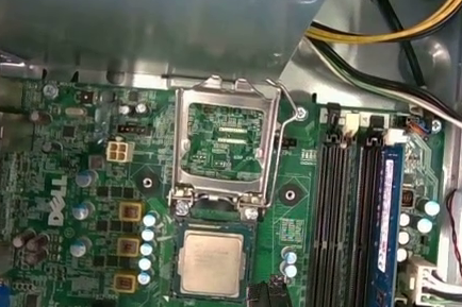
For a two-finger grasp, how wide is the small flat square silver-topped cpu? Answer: My estimate is 3.4 centimeters.
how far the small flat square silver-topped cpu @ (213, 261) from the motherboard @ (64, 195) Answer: 8.6 centimeters
